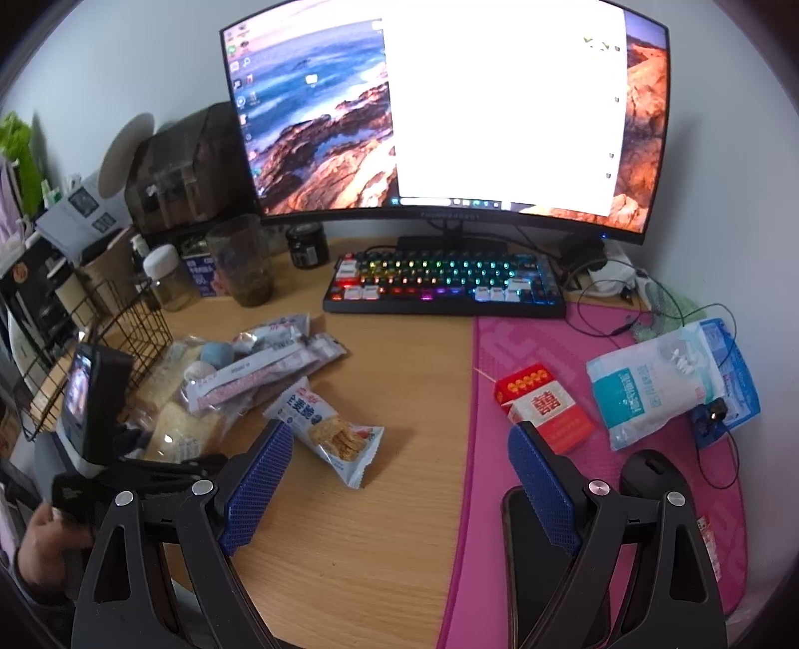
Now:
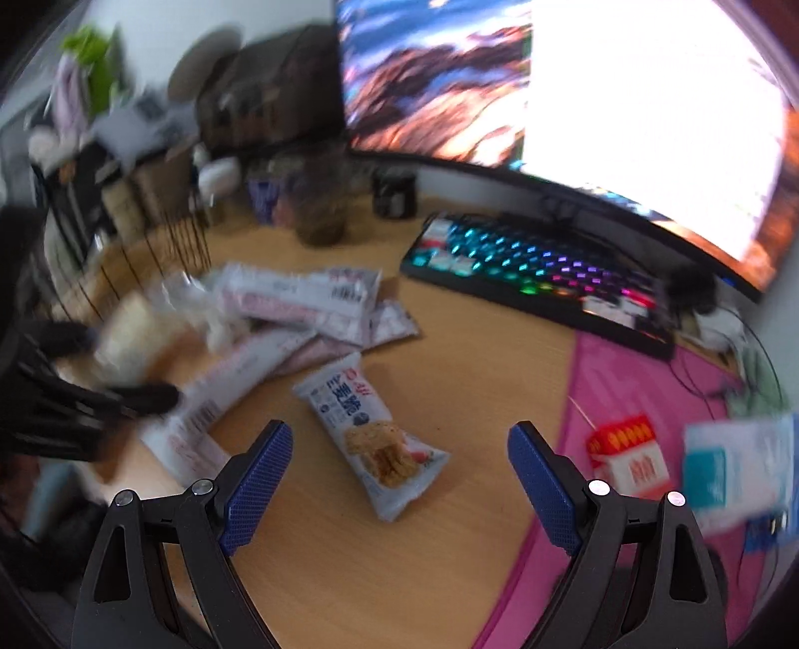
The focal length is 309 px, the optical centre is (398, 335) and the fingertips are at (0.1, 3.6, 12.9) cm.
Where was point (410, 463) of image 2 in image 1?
[358, 439]
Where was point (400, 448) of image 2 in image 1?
[347, 431]
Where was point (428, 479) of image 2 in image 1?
[374, 448]
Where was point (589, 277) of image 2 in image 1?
[478, 272]
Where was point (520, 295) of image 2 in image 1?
[422, 302]
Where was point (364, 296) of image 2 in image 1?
[299, 335]
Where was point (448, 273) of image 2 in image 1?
[361, 301]
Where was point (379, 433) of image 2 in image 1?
[330, 425]
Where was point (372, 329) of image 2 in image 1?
[311, 358]
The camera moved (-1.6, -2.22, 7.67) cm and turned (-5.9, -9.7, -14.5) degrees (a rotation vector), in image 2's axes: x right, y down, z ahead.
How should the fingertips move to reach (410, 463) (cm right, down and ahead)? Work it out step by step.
Same point in image 1: (358, 439)
Lens distortion: small
Corrected for the turn = (358, 439) rotated by (5.9, 9.7, 14.5) degrees = (391, 398)
Parallax in y = 398 - 463 = -65 px
Pixels from centre = 398 - 335 = 63 px
Depth = (focal length · move down - pixels from centre · move ahead) / parallax = (309 · (-2.22) - 63 · 7.67) / (-65) = (-685.98 - 483.21) / (-65) = -1169.19 / (-65) = 18.0 cm
Right of the camera ≈ 0.7 cm
Down from the camera ≈ 7.9 cm
Offset = (right, down, depth) - fingertips = (0.7, 7.9, 18.0) - (0.1, 3.6, 12.9) = (0.6, 4.3, 5.1) cm
Between the fingers? no
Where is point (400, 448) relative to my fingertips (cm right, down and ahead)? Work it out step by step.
Same point in image 1: (347, 431)
Lens distortion: small
Corrected for the turn = (347, 431) rotated by (5.9, 9.7, 14.5) degrees = (382, 387)
Parallax in y = 387 - 448 = -61 px
Pixels from centre = 387 - 335 = 52 px
Depth = (focal length · move down - pixels from centre · move ahead) / parallax = (309 · (-2.22) - 52 · 7.67) / (-61) = (-685.98 - 398.84) / (-61) = -1084.82 / (-61) = 17.8 cm
Right of the camera ≈ 0.1 cm
Down from the camera ≈ 6.8 cm
Offset = (right, down, depth) - fingertips = (0.1, 6.8, 17.8) - (0.1, 3.6, 12.9) = (0.0, 3.2, 4.9) cm
Between the fingers? no
